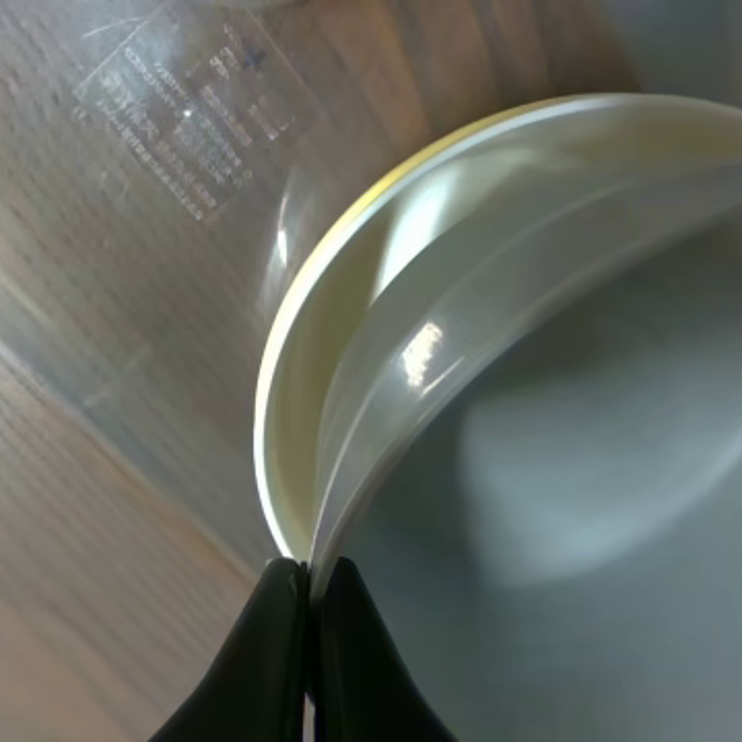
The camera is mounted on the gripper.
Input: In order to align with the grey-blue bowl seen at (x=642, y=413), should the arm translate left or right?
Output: Right.
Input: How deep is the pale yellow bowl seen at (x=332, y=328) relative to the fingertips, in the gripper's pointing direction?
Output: 9 cm.
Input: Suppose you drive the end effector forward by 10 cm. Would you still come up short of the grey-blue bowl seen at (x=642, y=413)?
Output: Nope.
